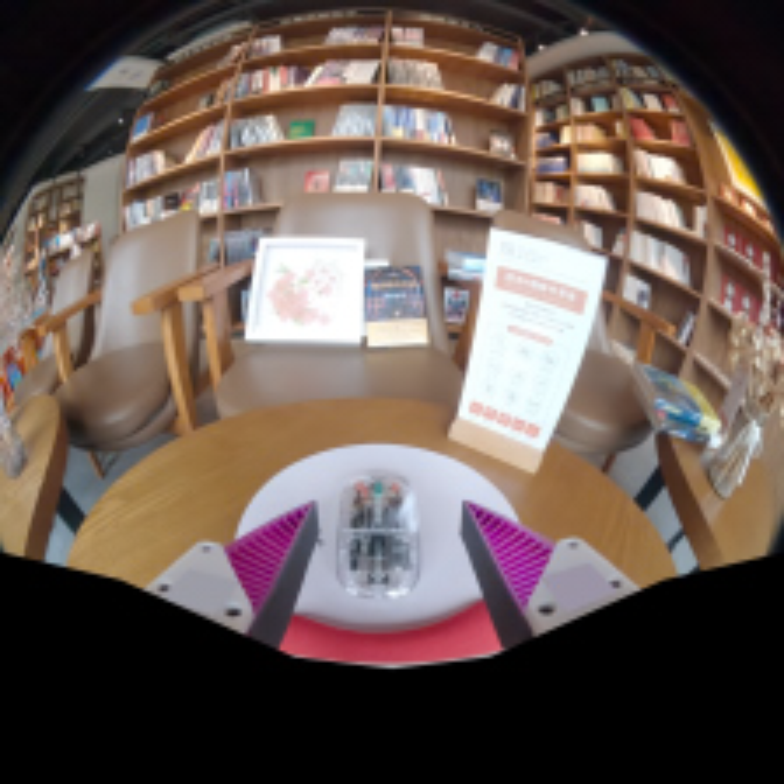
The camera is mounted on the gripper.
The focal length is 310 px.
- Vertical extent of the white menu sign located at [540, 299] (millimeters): 212
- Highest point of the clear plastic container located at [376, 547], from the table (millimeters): 37
